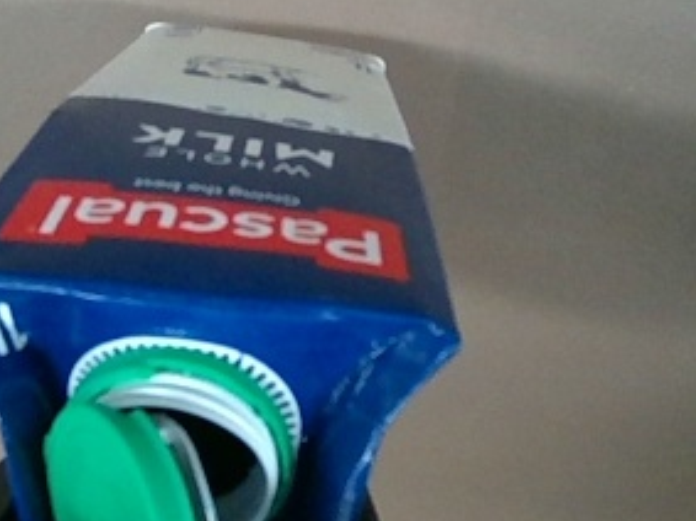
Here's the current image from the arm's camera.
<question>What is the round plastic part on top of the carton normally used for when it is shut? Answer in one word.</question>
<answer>Sealing</answer>
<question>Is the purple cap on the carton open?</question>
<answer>The cap is open, but it's green.</answer>
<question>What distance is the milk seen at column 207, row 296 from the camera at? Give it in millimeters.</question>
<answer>123 millimeters</answer>
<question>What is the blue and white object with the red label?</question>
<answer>It is a carton of Pascual whole milk.</answer>
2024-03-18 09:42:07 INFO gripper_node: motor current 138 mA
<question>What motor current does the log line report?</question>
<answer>The log line reports a motor current of 138 mA.</answer>
